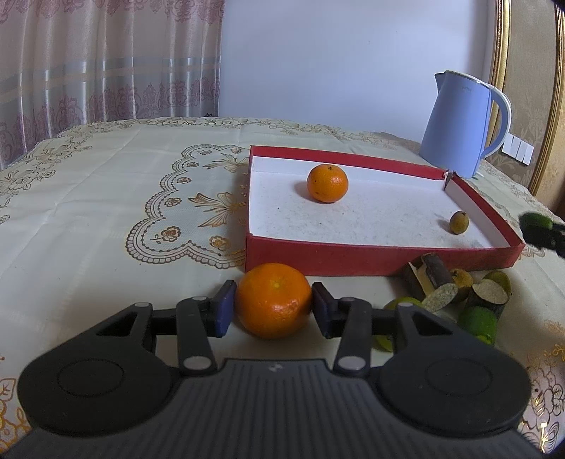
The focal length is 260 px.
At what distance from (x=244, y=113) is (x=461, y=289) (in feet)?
4.104

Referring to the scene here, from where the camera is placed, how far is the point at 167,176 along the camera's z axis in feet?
1.004

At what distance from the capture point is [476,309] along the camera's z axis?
13.5 centimetres

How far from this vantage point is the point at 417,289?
168mm

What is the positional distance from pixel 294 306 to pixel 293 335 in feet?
0.099

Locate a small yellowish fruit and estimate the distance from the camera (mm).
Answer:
(461,278), 168 mm

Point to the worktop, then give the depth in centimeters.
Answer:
(105, 211), 22.8 centimeters

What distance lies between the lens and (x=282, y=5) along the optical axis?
0.881m

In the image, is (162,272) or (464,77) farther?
(464,77)

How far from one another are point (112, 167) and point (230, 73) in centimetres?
105.0

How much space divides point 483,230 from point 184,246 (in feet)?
1.186

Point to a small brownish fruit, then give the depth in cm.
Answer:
(459,222), 25.4 cm

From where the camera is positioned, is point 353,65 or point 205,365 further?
point 353,65

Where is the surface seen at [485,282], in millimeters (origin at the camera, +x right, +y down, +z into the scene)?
(167, 47, 157)

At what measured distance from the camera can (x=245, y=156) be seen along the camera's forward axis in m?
0.382

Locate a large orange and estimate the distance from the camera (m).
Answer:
[273,300], 0.127 m

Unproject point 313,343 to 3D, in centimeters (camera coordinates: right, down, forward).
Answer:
(2.2, 7.0, 14.2)

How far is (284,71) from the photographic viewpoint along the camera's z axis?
105.6 cm

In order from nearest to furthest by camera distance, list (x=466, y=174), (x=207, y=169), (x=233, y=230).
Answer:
1. (x=233, y=230)
2. (x=207, y=169)
3. (x=466, y=174)

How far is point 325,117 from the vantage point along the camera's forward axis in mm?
1117

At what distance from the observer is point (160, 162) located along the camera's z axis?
33.8cm
